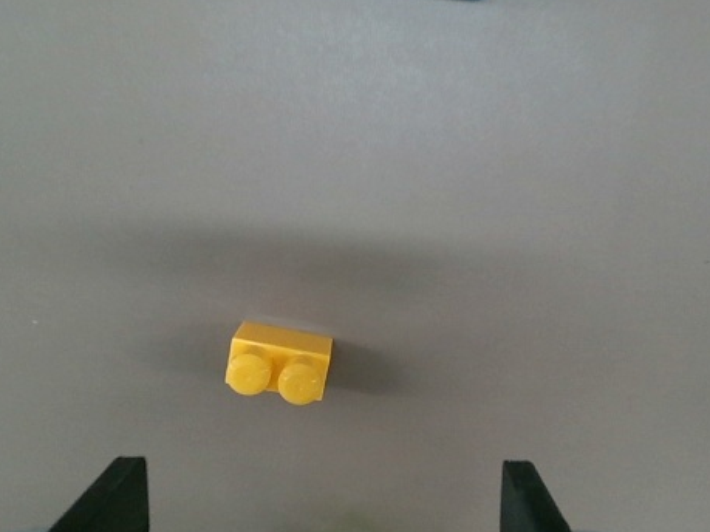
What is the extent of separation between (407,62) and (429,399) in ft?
0.752

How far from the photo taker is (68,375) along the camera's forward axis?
0.417 meters

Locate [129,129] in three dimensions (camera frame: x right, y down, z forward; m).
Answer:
(-0.145, -0.088, 0.384)

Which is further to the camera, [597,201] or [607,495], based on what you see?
[607,495]

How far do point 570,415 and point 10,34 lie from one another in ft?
1.477

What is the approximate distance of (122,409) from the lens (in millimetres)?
422

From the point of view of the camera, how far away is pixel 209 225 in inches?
15.65

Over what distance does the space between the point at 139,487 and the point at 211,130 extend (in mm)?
278

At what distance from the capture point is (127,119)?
0.383m

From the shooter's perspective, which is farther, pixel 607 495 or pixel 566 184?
pixel 607 495

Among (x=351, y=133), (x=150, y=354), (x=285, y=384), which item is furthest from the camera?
(x=150, y=354)

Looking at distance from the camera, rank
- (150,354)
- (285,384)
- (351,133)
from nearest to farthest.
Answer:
(285,384) < (351,133) < (150,354)

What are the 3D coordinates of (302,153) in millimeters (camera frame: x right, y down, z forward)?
(-34, -73, 389)

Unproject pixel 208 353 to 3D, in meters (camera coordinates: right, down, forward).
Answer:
(-0.101, 0.060, 0.415)

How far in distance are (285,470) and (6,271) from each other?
234 millimetres

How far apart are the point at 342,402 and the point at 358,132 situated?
18.6 cm

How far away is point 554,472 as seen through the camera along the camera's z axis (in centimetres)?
43.5

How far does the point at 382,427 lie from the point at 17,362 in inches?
10.07

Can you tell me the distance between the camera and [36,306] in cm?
40.7

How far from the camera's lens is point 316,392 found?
1.201ft

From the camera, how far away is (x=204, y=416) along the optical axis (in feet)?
1.392

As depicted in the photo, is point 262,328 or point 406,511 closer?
point 262,328

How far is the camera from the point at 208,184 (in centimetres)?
39.2
